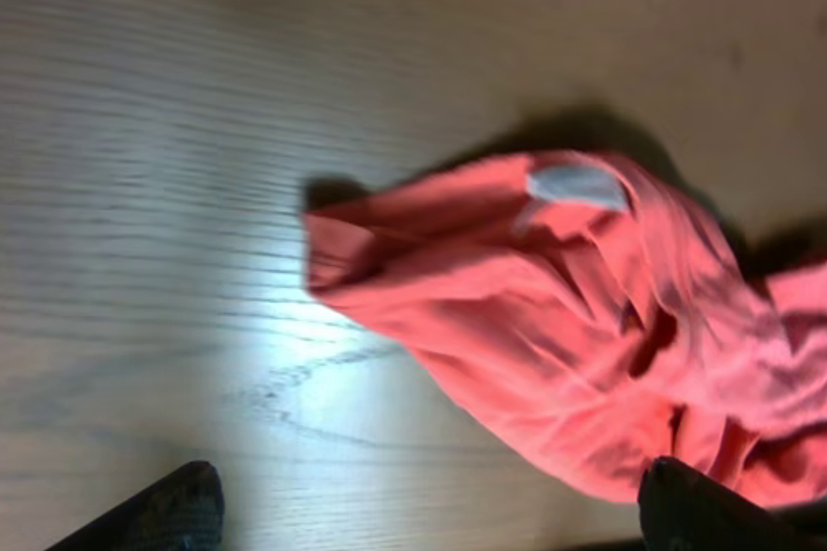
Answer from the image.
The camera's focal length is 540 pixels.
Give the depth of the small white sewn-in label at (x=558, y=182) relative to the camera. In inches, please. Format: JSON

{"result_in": 7.9}

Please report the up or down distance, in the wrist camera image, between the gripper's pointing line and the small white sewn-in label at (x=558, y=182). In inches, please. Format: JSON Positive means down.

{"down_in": -0.9}

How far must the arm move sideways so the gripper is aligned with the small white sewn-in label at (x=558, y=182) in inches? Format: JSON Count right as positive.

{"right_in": 1.9}

